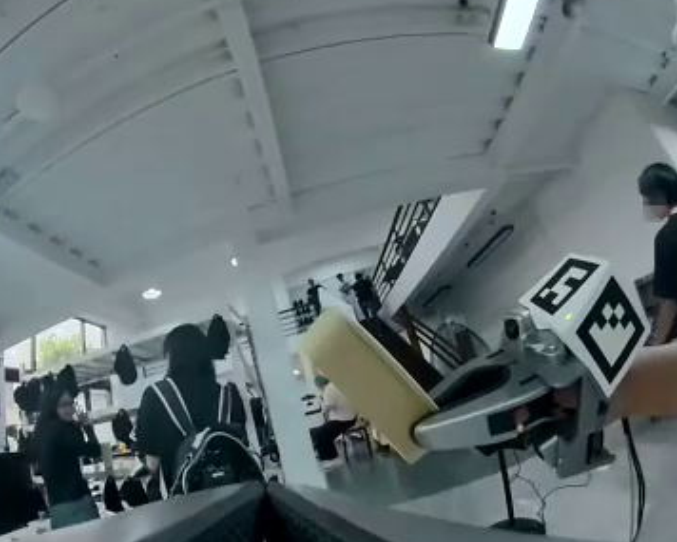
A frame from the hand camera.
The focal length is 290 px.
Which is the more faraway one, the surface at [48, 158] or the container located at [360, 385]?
The surface at [48, 158]
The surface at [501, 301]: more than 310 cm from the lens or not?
Yes
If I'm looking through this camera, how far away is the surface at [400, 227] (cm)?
Approx. 598.1 cm
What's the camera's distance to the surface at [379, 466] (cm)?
Approx. 271.7 cm
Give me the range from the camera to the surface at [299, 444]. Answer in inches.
Approx. 72.0 in
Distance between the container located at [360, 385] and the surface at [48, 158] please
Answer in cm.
Approx. 213.4 cm
